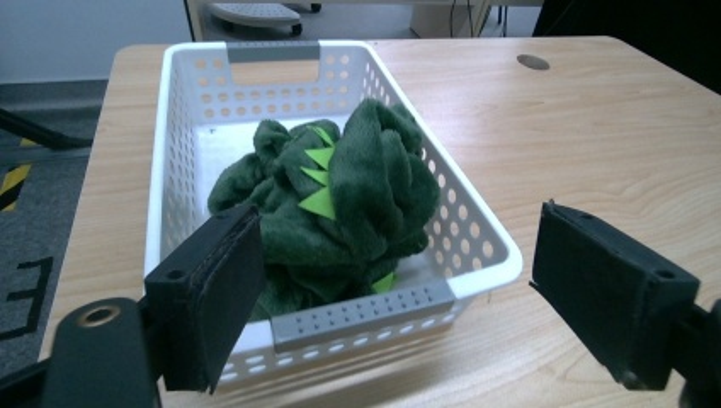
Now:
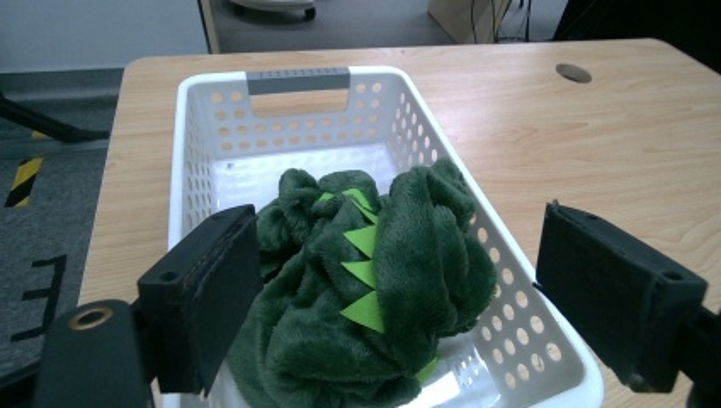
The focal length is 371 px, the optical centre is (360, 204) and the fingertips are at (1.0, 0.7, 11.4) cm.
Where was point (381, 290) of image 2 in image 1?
[332, 183]
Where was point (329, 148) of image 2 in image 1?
[303, 117]
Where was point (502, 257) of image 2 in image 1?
[447, 181]
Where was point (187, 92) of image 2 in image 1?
[172, 57]
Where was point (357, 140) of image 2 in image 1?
[330, 110]
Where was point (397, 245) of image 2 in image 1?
[346, 150]
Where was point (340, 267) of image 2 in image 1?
[300, 171]
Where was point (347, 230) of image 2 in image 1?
[308, 148]
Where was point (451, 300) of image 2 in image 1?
[396, 202]
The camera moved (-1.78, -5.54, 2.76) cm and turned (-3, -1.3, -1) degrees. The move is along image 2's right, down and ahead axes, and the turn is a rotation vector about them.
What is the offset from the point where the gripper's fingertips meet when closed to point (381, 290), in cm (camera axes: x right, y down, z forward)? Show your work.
Match in image 1: (332, 183)
Lens distortion: small
With the camera's turn undone = (332, 183) rotated by (3, 1.3, 1) degrees = (341, 163)
Parallax in y = 163 - 290 = -127 px
Pixels from centre = 163 - 204 = -41 px
Depth = (focal length × move down - pixels from centre × move ahead) / parallax = (371 × (-5.54) - (-41) × 2.76) / (-127) = (-2055.34 - (-113.16)) / (-127) = -1942.18 / (-127) = 15.3 cm
Right of the camera = (x - centre x) × depth / focal length = (381 - 360) × 15.3 / 371 = 0.9 cm
Down from the camera = (y - centre y) × depth / focal length = (290 - 204) × 15.3 / 371 = 3.5 cm
From the fingertips = (right, down, depth) - fingertips = (0.9, 3.5, 15.3) - (1.0, 0.7, 11.4) = (-0.1, 2.8, 3.9) cm
Would closing now pinch that exact spot? no
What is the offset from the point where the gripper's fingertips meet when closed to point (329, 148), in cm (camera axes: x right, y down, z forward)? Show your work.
Match in image 1: (303, 117)
Lens distortion: small
With the camera's turn undone = (303, 117) rotated by (3, 1.3, 1) degrees = (313, 96)
Parallax in y = 96 - 148 = -52 px
Pixels from centre = 96 - 204 = -108 px
Depth = (focal length × move down - pixels from centre × move ahead) / parallax = (371 × (-5.54) - (-108) × 2.76) / (-52) = (-2055.34 - (-298.08)) / (-52) = -1757.26 / (-52) = 33.8 cm
Right of the camera = (x - centre x) × depth / focal length = (329 - 360) × 33.8 / 371 = -2.8 cm
Down from the camera = (y - centre y) × depth / focal length = (148 - 204) × 33.8 / 371 = -5.1 cm
From the fingertips = (right, down, depth) - fingertips = (-2.8, -5.1, 33.8) - (1.0, 0.7, 11.4) = (-3.8, -5.8, 22.4) cm
Would closing now pinch that exact spot? no
